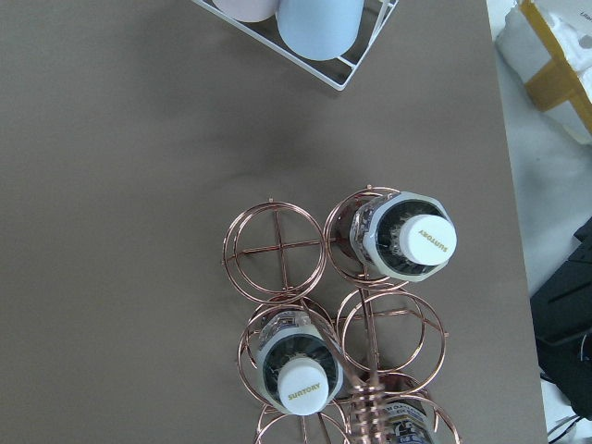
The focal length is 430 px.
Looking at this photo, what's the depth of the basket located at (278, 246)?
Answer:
0.480 metres
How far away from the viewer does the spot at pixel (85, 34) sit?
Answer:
0.478 metres
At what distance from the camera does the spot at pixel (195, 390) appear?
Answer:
0.477 metres
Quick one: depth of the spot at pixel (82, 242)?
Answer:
0.475 metres
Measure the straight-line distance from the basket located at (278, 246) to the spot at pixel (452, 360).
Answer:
0.234 metres
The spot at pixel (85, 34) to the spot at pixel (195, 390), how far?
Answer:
0.415 metres
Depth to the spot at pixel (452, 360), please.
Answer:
0.485 metres
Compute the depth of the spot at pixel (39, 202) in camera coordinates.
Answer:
0.475 metres
